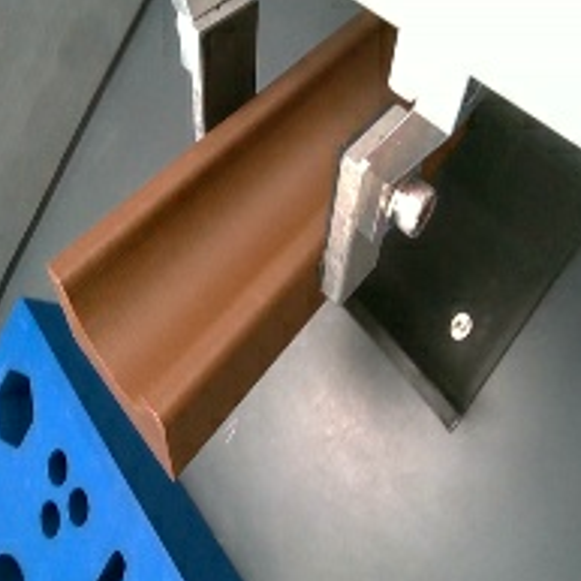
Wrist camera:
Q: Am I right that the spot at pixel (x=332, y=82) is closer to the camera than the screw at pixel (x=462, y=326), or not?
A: yes
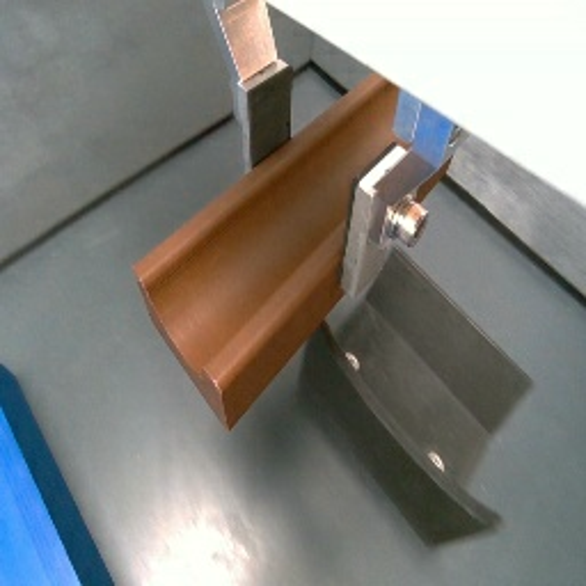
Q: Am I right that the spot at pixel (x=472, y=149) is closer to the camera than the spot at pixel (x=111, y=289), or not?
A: no
